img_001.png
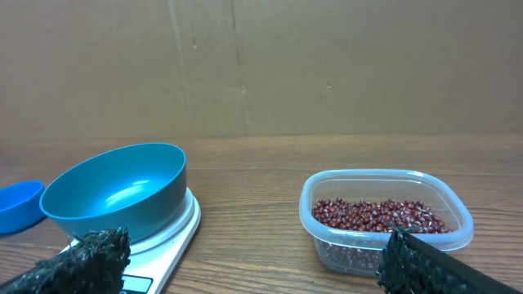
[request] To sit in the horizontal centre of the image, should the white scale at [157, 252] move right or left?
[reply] right
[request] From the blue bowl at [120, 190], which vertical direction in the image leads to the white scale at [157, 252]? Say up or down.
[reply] down
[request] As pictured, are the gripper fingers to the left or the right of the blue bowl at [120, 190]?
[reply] right
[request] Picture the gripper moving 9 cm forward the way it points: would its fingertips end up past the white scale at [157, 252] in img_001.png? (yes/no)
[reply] no
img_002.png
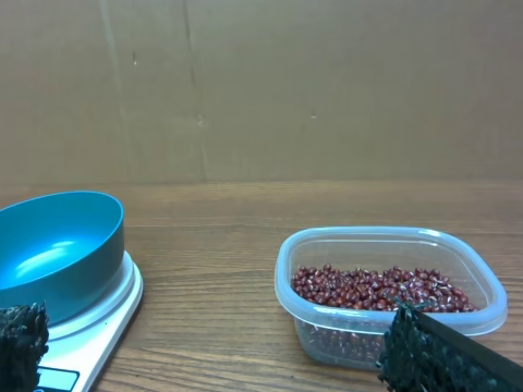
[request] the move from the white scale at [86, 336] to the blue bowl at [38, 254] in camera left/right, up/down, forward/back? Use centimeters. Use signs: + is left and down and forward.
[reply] 8.6, -5.9, 8.4
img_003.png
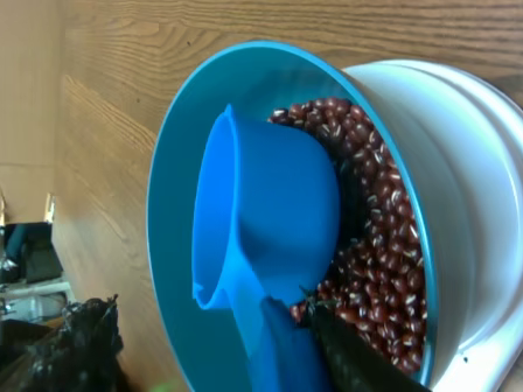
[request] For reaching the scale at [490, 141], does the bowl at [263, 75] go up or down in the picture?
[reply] down
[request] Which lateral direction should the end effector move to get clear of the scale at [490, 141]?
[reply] left
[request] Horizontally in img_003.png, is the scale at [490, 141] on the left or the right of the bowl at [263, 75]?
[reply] right
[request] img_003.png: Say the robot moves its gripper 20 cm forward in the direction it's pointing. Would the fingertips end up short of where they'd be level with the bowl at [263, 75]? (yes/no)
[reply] no
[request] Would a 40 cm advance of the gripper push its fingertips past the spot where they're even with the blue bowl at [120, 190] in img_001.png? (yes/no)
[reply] yes
